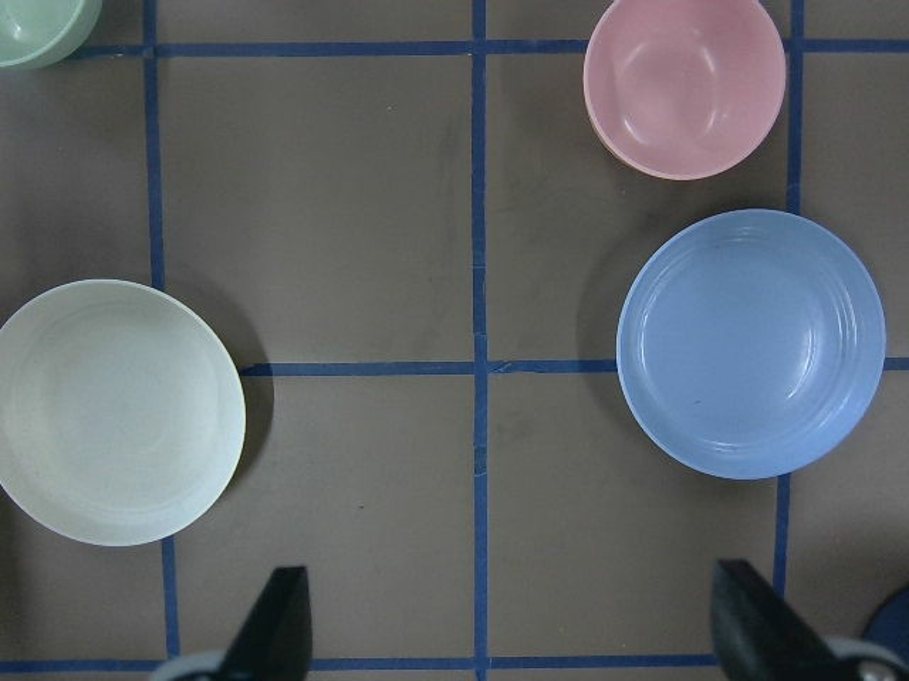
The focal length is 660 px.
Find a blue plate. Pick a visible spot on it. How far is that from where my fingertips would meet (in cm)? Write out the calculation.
Where the fingertips would meet: at (506, 578), depth ≈ 16.0 cm
Blue plate: at (752, 342), depth ≈ 50.8 cm
Forward = object depth - fingertip depth = 50.8 - 16.0 = 34.8 cm
Right of the fingertips ≈ 21.5 cm
Down from the fingertips ≈ -5.6 cm
Distance = √(forward² + right² + down²) = √(34.8² + 21.5² + (-5.6)²) = 41.3 cm
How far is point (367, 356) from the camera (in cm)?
51.0
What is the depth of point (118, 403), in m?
0.506
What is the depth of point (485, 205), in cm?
50.2
